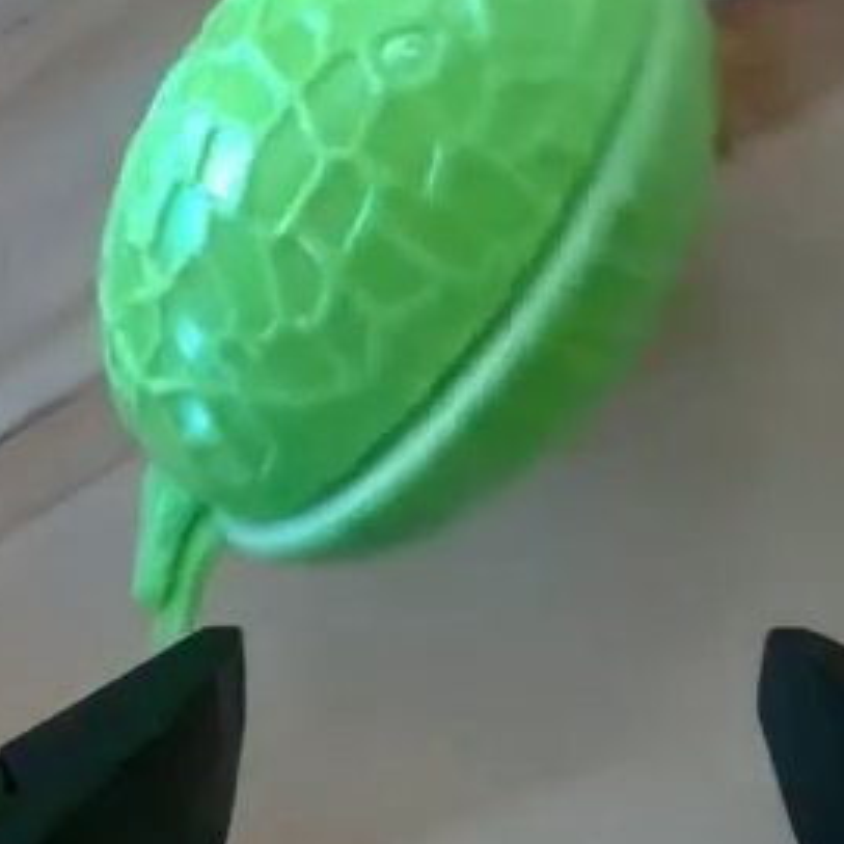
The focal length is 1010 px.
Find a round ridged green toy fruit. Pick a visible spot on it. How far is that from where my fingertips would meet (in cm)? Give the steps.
Where the fingertips would meet: pixel (528, 681), depth ≈ 11.0 cm
Round ridged green toy fruit: pixel (409, 213), depth ≈ 7.6 cm
Forward = object depth - fingertip depth = 7.6 - 11.0 = -3.4 cm
Right of the fingertips ≈ -1.2 cm
Down from the fingertips ≈ -4.1 cm
Total distance = √(forward² + right² + down²) = √((-3.4)² + (-1.2)² + (-4.1)²) = 5.5 cm
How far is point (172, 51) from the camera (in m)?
0.117
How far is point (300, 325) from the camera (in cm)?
8.0
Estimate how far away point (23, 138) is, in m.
0.123
